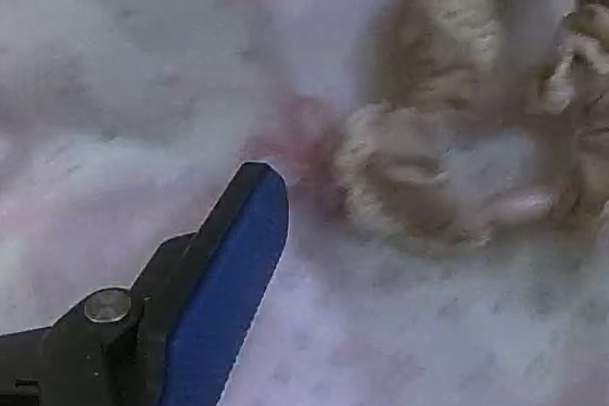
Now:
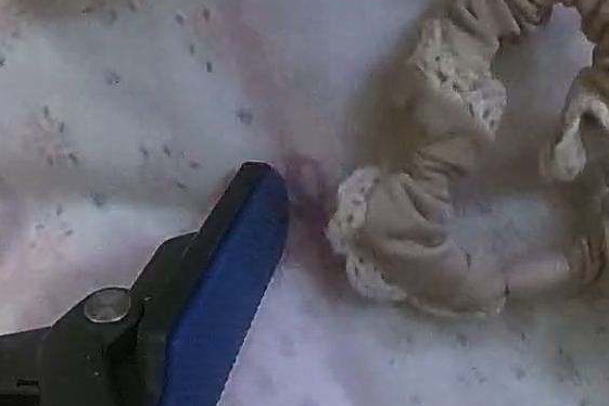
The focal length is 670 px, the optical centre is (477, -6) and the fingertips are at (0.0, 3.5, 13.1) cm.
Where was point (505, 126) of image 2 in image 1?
[499, 63]
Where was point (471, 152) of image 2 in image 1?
[469, 86]
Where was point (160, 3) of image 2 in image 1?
out of view
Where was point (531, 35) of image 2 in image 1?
out of view
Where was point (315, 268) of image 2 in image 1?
[312, 210]
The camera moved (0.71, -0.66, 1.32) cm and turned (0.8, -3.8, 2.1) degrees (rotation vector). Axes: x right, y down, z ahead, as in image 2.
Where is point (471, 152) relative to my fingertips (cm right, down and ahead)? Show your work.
In image 1: (469, 86)
Lens distortion: small
Without the rotation = (469, 86) rotated by (-0.8, 3.8, -2.1) degrees = (517, 95)
Parallax in y = 95 - 152 = -57 px
Pixels from centre = 95 - (-6) = 101 px
Depth = (focal length × move down - pixels from centre × move ahead) / parallax = (670 × (-0.66) - 101 × 1.32) / (-57) = (-442.2 - 133.32) / (-57) = -575.52 / (-57) = 10.1 cm
Right of the camera = (x - centre x) × depth / focal length = (471 - 477) × 10.1 / 670 = -0.1 cm
Down from the camera = (y - centre y) × depth / focal length = (152 - (-6)) × 10.1 / 670 = 2.4 cm
Offset = (right, down, depth) - fingertips = (-0.1, 2.4, 10.1) - (0.0, 3.5, 13.1) = (-0.1, -1.1, -3.0) cm
Is that point where the fingertips would close? maybe
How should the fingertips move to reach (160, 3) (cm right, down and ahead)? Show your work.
In image 1: out of view, so can't triangulate
Estimated depth ≈ 11.3 cm
Right of the camera ≈ -5.8 cm
Down from the camera ≈ 0.2 cm
Offset = (right, down, depth) - fingertips = (-5.8, 0.2, 11.3) - (0.0, 3.5, 13.1) = (-5.8, -3.3, -1.8) cm
Is that point where the fingertips would close? no
